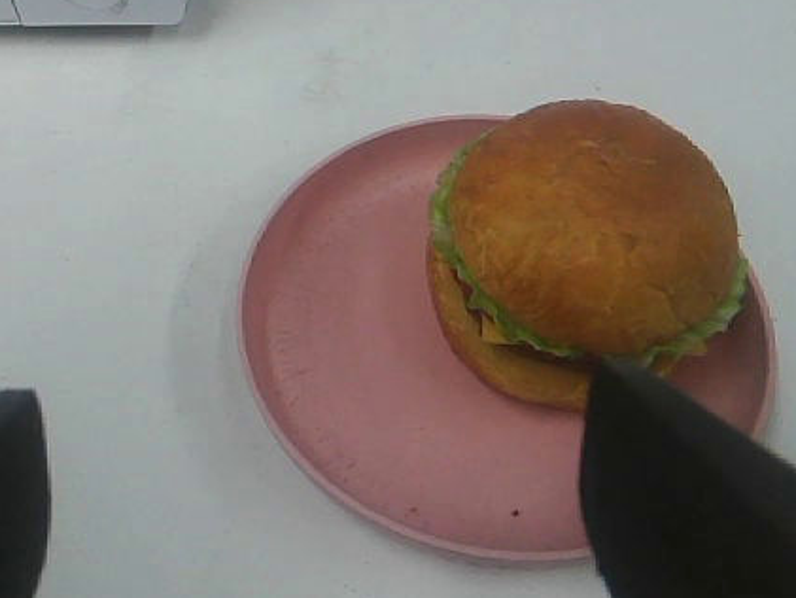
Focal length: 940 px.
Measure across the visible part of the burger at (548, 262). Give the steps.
Actual span ≈ 12.0 cm
Edges: (435, 310), (727, 189)
Apparent span = sqrt((727 - 435)^2 + (310 - 189)^2) = 316 px
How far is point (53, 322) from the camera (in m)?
0.429
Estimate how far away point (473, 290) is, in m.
0.354
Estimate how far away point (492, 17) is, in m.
0.547
